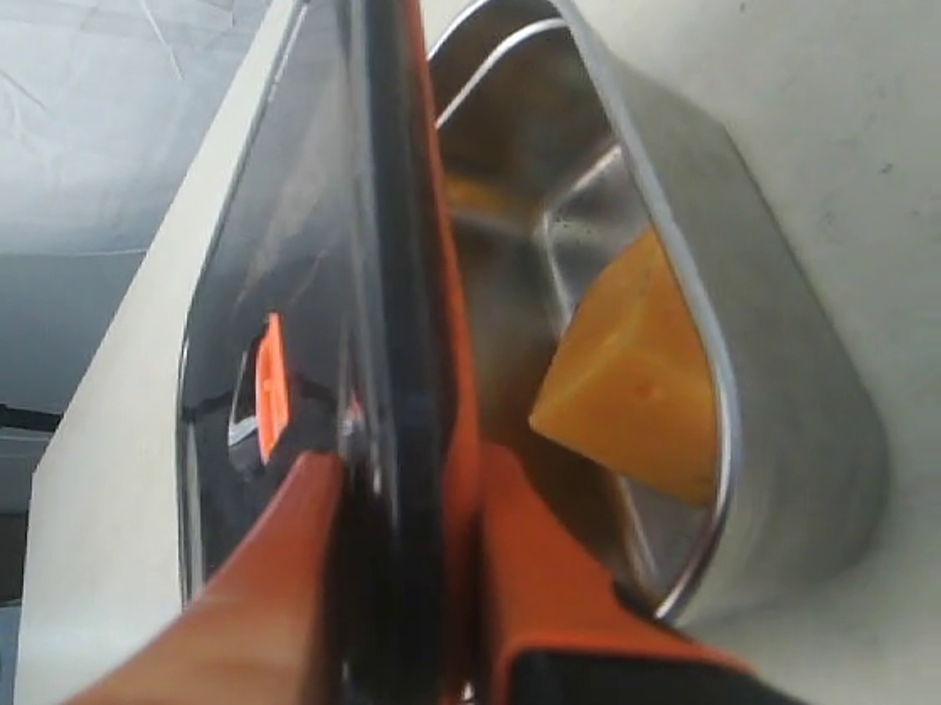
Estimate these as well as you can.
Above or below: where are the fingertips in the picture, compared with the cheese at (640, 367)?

below

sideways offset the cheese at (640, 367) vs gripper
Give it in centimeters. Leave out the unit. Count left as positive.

-4.9

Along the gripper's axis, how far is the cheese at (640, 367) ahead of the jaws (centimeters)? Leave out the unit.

5.5

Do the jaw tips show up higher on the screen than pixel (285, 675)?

yes

